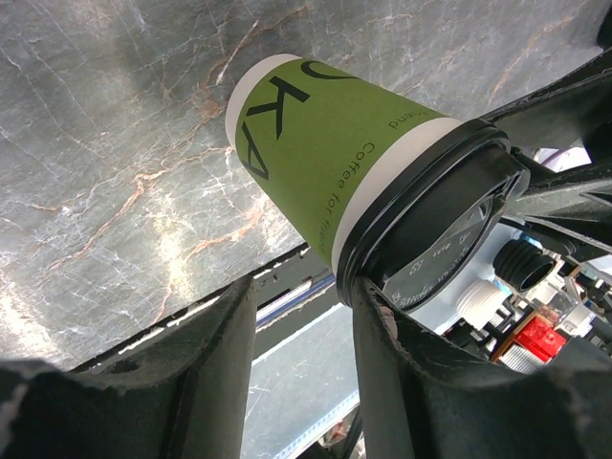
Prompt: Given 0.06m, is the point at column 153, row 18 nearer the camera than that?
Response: no

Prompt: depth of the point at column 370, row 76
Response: 25.6cm

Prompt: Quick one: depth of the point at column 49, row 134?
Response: 15.7cm

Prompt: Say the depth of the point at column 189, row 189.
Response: 21.8cm

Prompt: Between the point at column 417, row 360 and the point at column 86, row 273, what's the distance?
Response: 18.6cm

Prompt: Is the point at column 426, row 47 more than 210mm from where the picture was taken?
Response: yes

